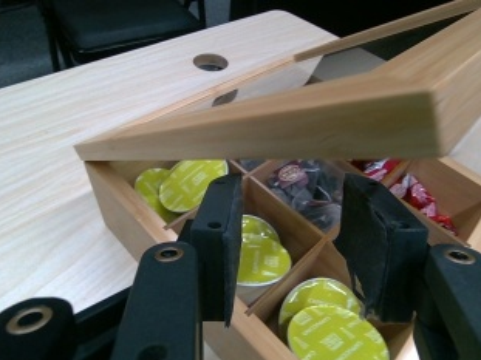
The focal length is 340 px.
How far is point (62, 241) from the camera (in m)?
0.26
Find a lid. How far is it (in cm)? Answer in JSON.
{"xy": [336, 342], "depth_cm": 17.7}
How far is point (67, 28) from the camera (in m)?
0.90
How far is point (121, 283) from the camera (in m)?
0.25
